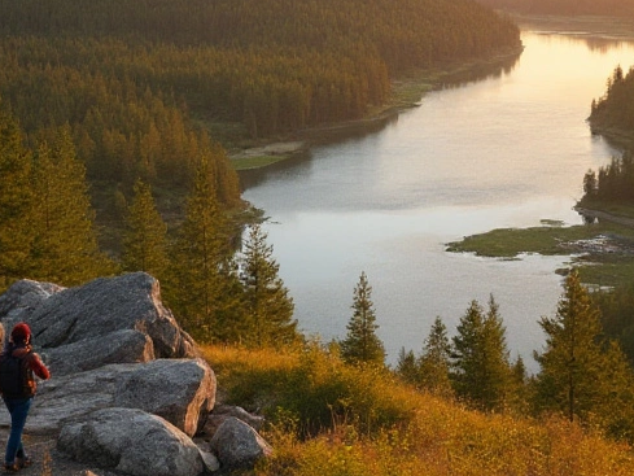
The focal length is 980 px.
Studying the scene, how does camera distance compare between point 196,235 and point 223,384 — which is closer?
point 223,384

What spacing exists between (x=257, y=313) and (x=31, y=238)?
12660mm

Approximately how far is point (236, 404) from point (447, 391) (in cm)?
1210

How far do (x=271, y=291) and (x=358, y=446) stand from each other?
3518 centimetres

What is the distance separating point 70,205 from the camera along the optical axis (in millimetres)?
54715

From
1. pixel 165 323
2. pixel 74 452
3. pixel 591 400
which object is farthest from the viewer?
pixel 591 400

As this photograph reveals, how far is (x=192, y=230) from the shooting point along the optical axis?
4882 centimetres

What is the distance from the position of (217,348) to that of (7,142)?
61.5ft

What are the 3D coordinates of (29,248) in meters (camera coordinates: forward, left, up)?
(38.91, 11.17, -0.36)

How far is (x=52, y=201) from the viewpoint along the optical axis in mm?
49548

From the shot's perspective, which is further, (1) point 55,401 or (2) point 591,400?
(2) point 591,400

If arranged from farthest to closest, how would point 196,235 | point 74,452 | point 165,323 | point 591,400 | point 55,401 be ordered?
point 196,235 → point 591,400 → point 165,323 → point 55,401 → point 74,452

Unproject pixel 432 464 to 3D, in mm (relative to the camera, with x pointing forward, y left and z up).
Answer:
(14434, -1701, -3304)

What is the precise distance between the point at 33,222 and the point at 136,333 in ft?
63.7

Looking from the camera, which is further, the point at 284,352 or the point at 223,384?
the point at 284,352

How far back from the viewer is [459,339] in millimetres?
47653

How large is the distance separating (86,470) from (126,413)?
1397 mm

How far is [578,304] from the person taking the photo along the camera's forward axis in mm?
38872

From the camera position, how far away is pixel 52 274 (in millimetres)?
43192

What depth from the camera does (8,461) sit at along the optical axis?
16330 millimetres

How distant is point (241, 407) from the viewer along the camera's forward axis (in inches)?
777

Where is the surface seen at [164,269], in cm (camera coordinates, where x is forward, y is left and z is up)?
(5146, 788, -157)

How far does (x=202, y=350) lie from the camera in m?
24.4
